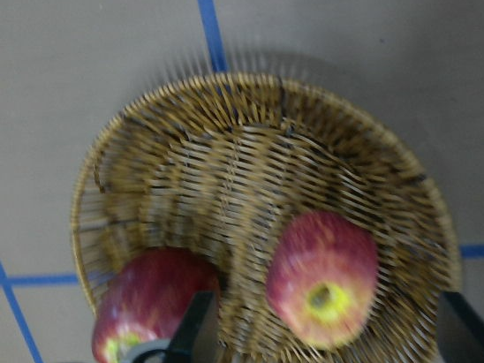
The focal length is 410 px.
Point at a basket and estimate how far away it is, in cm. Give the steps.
Location: (208, 163)
Edge pixels: (71, 227), (452, 230)
Apparent span = √((452 − 71)² + (230 − 227)²) = 381 px
Real span ≈ 24.6 cm
Distance = focal length × real span / apparent span = 410 × 24.6 / 381 = 26.5 cm
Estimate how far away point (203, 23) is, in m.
0.239
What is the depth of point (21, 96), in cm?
27.2
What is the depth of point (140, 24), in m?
0.245
